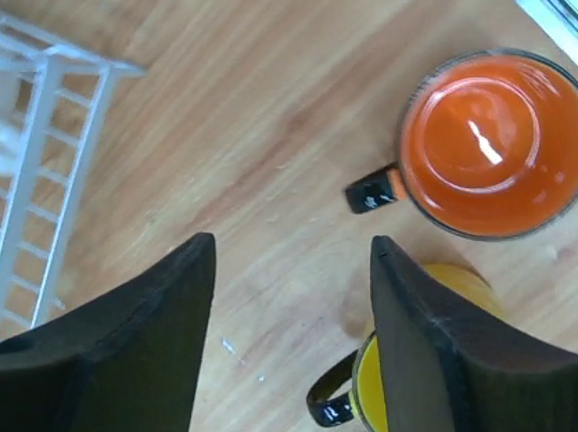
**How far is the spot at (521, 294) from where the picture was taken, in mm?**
334

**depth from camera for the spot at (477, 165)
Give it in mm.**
317

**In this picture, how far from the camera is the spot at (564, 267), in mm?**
324

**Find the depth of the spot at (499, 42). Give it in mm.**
306

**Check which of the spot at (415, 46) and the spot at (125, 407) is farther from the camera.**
spot at (415, 46)

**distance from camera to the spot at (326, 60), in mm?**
333

